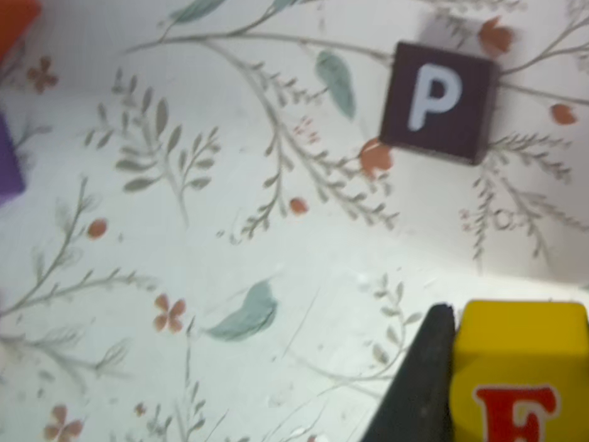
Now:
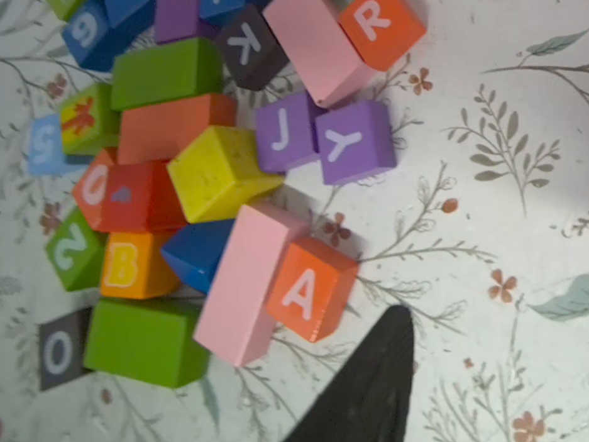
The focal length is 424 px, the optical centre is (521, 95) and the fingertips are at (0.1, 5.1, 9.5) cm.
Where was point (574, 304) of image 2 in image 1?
[252, 319]
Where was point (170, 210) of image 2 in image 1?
out of view
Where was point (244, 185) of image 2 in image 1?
out of view
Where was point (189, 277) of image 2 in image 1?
out of view
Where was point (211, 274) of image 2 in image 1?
out of view
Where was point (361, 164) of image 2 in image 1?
out of view
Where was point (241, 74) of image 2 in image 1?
out of view
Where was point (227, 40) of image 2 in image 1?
out of view
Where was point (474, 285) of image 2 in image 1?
[137, 318]
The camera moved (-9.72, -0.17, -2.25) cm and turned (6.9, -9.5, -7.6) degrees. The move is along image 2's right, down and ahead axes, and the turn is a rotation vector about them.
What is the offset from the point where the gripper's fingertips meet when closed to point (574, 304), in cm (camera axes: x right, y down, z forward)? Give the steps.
Same point in image 1: (252, 319)
Lens distortion: small
With the camera's turn undone = (252, 319) rotated by (-6.9, 9.5, 7.6) degrees = (300, 331)
Shift in x = 300 - 574 = -274 px
Pixels from centre = 300 - 521 = -221 px
Depth = (focal length * move right - pixels from centre * move ahead) / shift = (424 * (-9.72) - (-221) * (-2.25)) / (-274) = (-4121.28 - 497.25) / (-274) = -4618.53 / (-274) = 16.9 cm
Right of the camera: about 2.1 cm
Down from the camera: about 7.8 cm
From the fingertips = (right, down, depth) - fingertips = (2.1, 7.8, 16.9) - (0.1, 5.1, 9.5) = (2.0, 2.7, 7.4) cm
Is that point where the fingertips would close? no
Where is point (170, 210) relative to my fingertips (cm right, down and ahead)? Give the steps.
Same point in image 1: out of view, so can't triangulate
Depth by eye: about 20.5 cm
Right of the camera: about -17.1 cm
Down from the camera: about 5.2 cm
From the fingertips = (right, down, depth) - fingertips = (-17.1, 5.2, 20.5) - (0.1, 5.1, 9.5) = (-17.2, 0.1, 11.0) cm
Is that point where the fingertips would close? no
